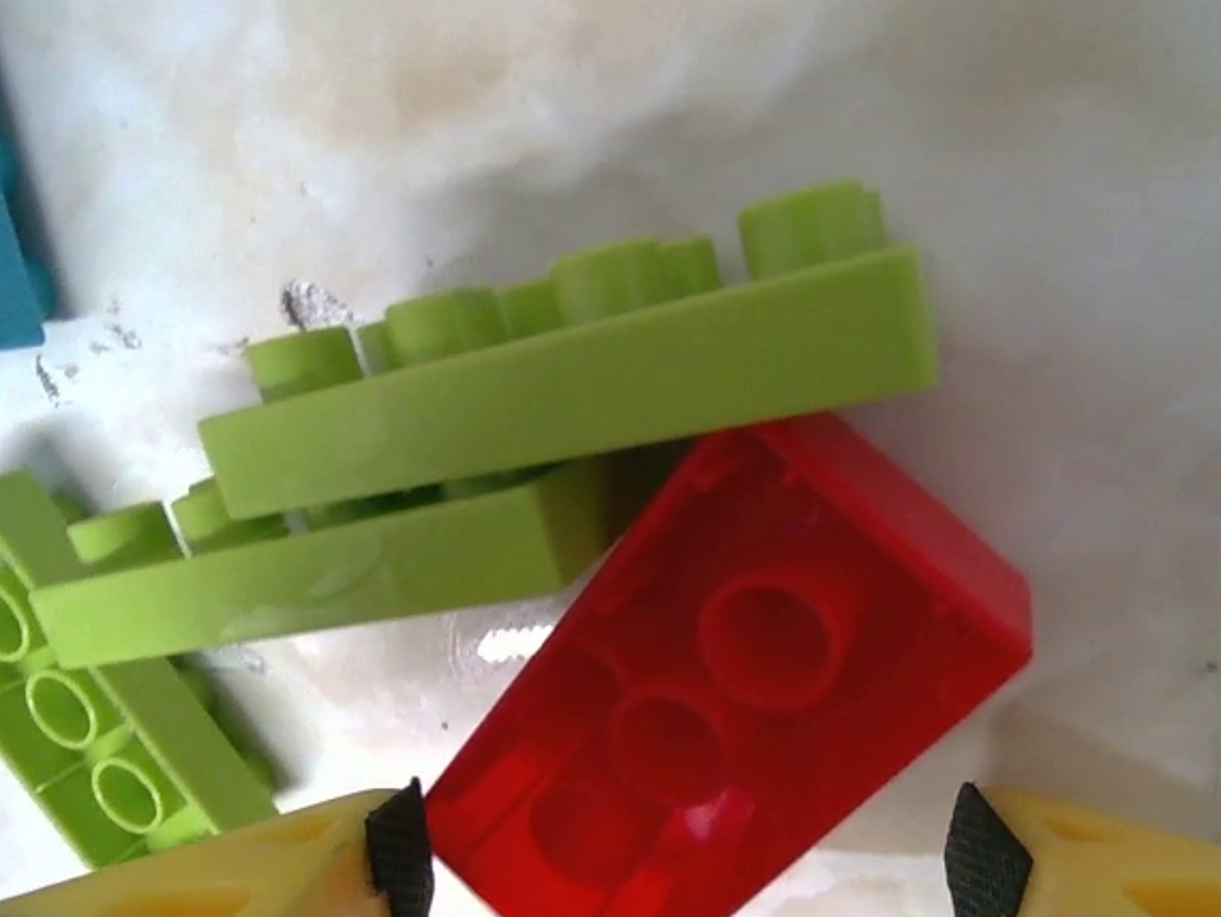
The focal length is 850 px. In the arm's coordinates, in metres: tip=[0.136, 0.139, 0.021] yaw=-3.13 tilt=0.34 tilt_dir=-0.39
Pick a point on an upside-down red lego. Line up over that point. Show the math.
Upside-down red lego: at (727, 716)
Where the gripper would land: (689, 828)
Error right in the picture ~ 0.006 m
Error up in the picture ~ 0.019 m
Picture right, in the arm's axes = (cos(yaw), sin(yaw)) = (cos(-3.13), sin(-3.13)) = (-1.000, -0.012)
Picture up, in the arm's axes = (-sin(yaw), cos(yaw)) = (0.012, -1.000)
Move = error right * picture right + error up * picture up = 0.006 * (-1.000, -0.012) + 0.019 * (0.012, -1.000) = (-0.006, -0.019) m
Target = tip + move = (0.136, 0.139) + (-0.006, -0.019) = (0.130, 0.120) m
Length of the move = sqrt((-0.006)**2 + (-0.019)**2) = 0.01992 m
Lined up already (within 0.02 m)? 0.01992 < 0.02, so yes
